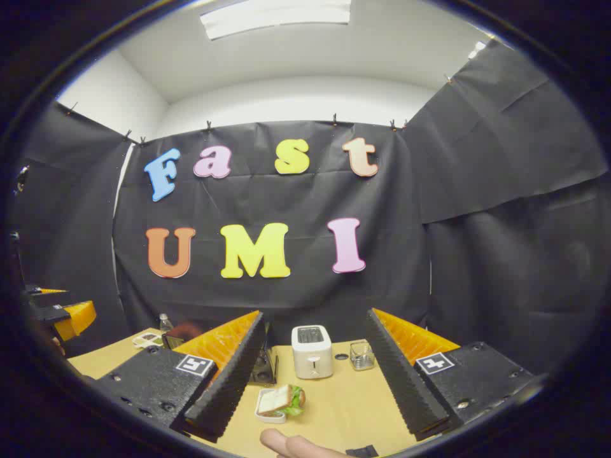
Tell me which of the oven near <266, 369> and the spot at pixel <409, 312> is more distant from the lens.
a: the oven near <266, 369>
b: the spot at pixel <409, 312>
b
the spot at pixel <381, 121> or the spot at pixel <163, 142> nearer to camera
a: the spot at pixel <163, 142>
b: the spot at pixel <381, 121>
a
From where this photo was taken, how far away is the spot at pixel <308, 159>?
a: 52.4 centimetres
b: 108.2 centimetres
b
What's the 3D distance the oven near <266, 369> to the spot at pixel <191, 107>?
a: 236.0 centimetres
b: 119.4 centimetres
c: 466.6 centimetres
a
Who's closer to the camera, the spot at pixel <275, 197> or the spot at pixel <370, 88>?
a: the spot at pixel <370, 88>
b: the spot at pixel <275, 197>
b
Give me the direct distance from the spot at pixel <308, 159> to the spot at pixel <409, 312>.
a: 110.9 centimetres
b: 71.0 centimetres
a
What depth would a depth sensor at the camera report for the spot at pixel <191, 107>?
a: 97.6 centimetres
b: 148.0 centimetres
b
